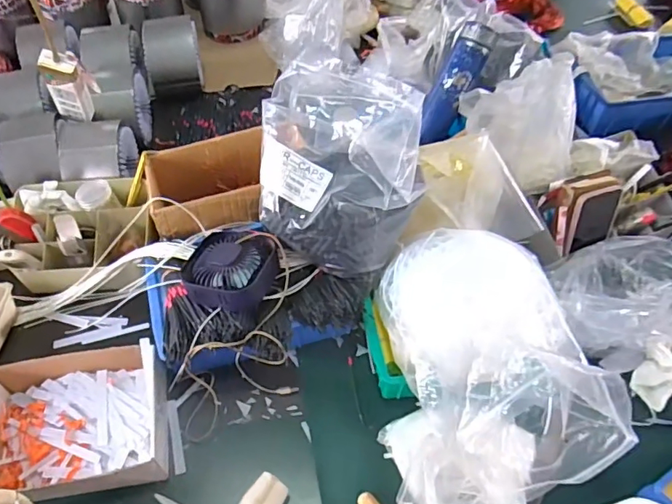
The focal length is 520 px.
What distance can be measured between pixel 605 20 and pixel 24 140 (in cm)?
138.7

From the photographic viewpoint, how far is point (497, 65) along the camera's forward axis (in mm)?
1105

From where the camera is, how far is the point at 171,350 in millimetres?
682

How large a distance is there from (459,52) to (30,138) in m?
0.763

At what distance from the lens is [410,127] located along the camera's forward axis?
0.619m

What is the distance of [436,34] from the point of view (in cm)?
114.3

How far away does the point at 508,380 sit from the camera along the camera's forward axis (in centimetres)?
52.3

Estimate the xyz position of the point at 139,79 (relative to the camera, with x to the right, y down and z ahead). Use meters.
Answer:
(-0.396, -0.345, 1.010)

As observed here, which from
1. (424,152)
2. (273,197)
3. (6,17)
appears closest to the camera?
(273,197)

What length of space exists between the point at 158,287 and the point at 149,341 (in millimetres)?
92

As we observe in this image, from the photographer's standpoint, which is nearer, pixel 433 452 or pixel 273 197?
pixel 433 452

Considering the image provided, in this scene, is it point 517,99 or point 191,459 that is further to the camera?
point 517,99

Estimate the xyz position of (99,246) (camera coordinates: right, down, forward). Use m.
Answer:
(-0.394, -0.010, 0.815)

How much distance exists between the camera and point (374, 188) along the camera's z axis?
0.687 m

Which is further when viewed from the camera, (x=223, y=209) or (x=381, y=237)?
(x=223, y=209)

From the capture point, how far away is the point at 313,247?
2.340 feet

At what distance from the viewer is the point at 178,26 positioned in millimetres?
1098

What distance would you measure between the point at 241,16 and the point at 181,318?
0.892m

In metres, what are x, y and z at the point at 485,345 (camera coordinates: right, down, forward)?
(0.147, 0.095, 0.540)

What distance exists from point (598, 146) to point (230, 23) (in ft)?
2.845

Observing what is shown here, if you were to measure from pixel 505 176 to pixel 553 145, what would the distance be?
0.284ft

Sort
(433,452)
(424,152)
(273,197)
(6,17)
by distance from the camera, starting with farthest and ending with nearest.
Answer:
(6,17) → (424,152) → (273,197) → (433,452)

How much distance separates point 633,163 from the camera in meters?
0.909
